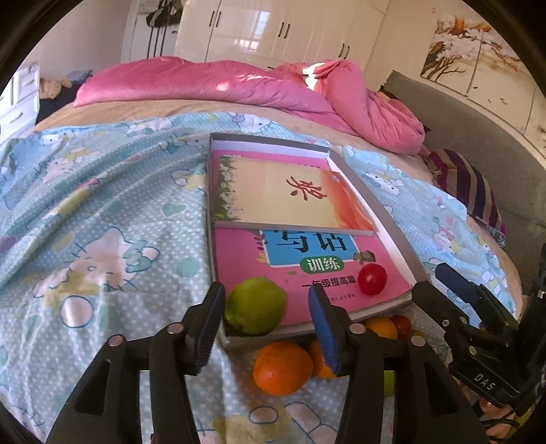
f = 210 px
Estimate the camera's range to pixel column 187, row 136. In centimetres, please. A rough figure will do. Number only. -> 30
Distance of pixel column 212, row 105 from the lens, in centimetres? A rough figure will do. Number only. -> 52
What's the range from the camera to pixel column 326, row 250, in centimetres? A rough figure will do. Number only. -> 22
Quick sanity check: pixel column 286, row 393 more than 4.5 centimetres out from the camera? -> yes
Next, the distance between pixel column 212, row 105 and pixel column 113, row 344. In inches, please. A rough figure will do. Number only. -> 25
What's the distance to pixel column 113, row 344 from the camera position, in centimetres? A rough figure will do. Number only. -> 5
